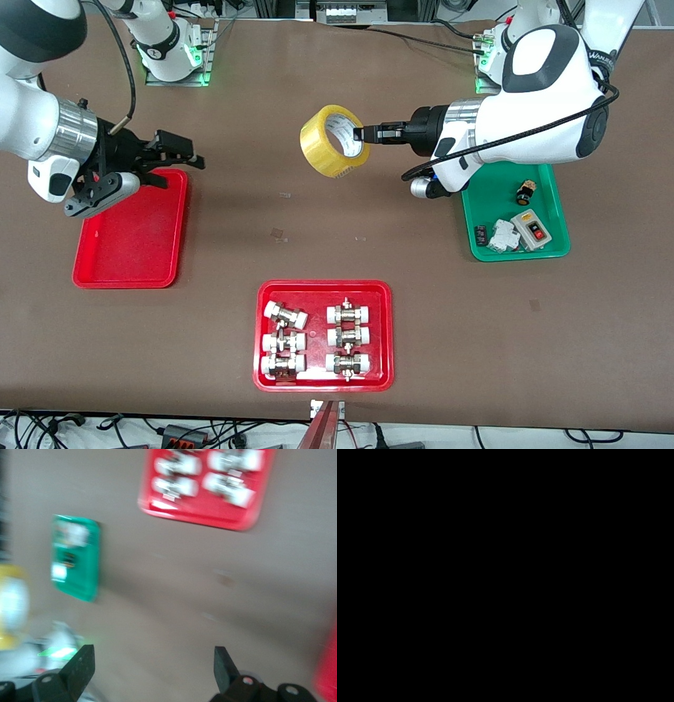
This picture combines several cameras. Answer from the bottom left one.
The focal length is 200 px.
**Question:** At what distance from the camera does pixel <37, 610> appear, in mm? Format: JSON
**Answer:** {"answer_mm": 1161}

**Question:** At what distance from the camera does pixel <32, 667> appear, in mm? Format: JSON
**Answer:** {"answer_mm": 834}

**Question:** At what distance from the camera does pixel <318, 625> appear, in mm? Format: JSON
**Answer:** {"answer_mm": 439}

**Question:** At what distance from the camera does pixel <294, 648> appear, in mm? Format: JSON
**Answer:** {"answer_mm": 469}

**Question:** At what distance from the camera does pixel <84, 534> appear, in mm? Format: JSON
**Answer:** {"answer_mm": 790}

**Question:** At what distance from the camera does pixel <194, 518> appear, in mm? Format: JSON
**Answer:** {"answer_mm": 553}

